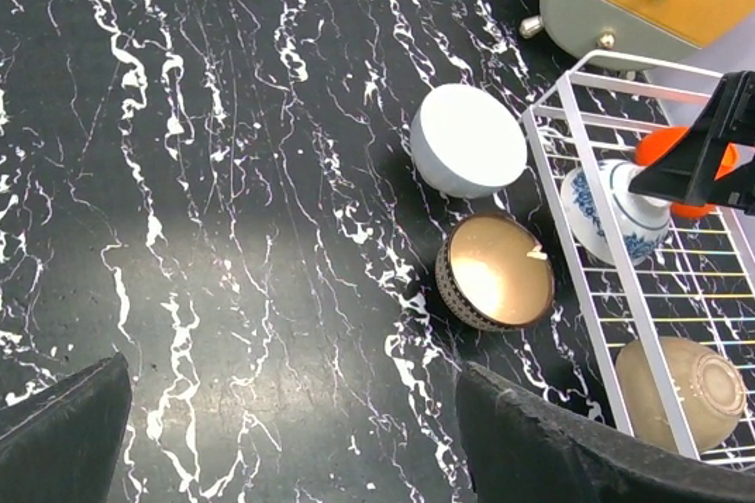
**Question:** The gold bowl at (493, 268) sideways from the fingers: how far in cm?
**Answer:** Roughly 18.8 cm to the right for the gold bowl at (493, 268).

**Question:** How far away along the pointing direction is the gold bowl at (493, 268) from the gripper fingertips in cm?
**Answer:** 28.3 cm along the approach axis.

